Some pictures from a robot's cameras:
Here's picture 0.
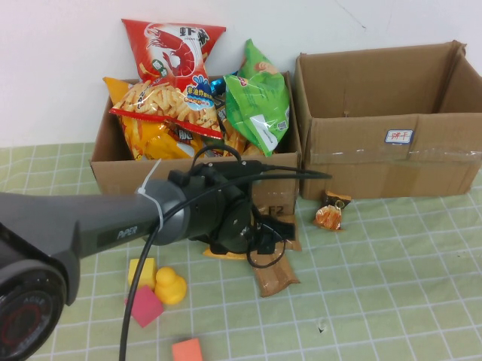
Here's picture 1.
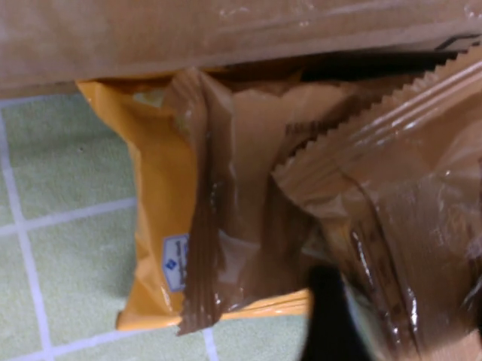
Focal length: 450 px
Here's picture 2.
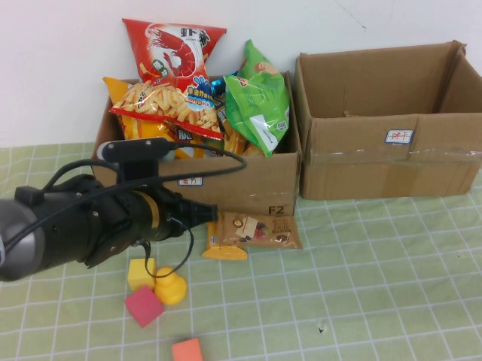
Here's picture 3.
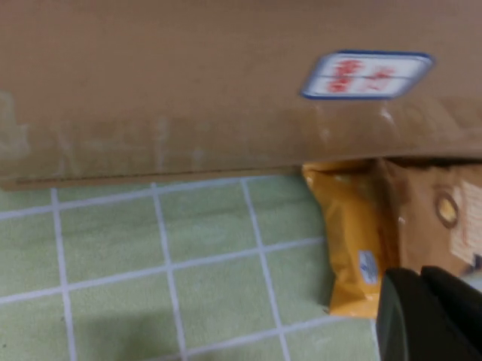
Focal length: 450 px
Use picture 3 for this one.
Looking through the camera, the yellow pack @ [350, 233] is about 0.237 m away.
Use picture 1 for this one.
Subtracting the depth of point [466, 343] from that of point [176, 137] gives 0.033 m.
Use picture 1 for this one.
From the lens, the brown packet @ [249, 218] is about 0.112 m away.
